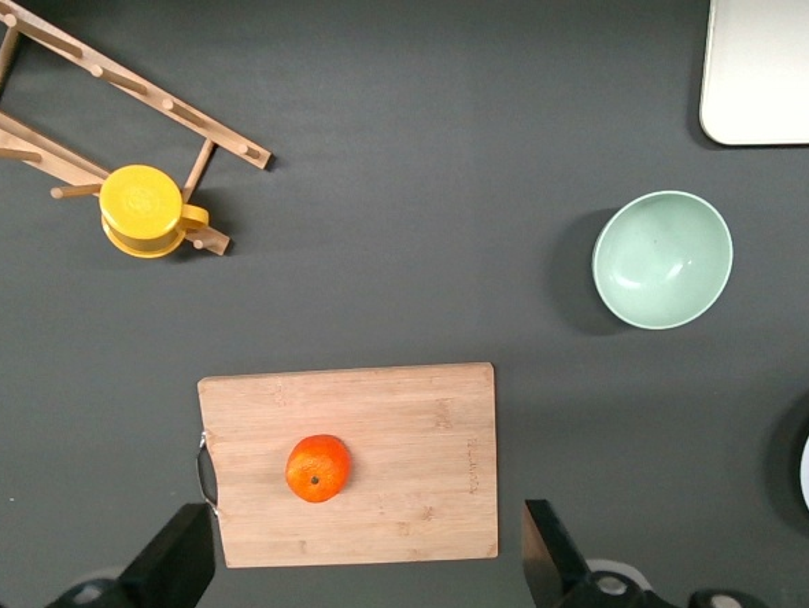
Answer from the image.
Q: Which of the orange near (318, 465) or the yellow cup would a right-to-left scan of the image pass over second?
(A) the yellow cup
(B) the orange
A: (A)
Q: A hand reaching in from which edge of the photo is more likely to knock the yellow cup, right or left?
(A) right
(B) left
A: (B)
